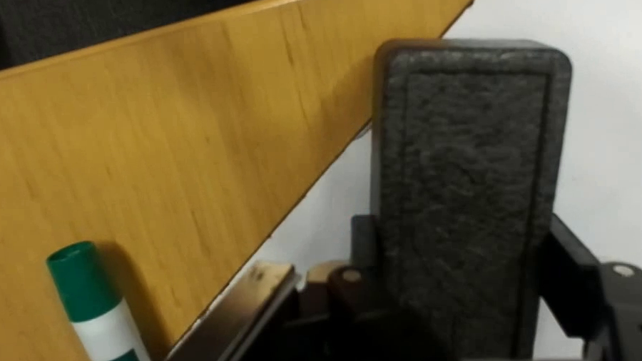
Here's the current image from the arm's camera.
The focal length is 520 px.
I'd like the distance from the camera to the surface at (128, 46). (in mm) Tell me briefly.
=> Estimated at 178mm.
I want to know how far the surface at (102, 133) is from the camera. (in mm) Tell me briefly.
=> Approximately 188mm.
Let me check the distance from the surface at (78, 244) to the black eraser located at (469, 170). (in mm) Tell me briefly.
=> Close to 137mm.
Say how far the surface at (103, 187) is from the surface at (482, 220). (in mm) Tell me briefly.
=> Around 133mm, point to point.
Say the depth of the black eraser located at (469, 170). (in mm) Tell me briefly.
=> It's about 142mm away.
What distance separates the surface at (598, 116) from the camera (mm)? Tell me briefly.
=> Close to 165mm.
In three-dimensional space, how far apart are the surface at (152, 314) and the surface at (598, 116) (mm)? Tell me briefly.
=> Just about 178mm.
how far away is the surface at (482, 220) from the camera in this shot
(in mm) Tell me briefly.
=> The camera is 146mm from the surface at (482, 220).
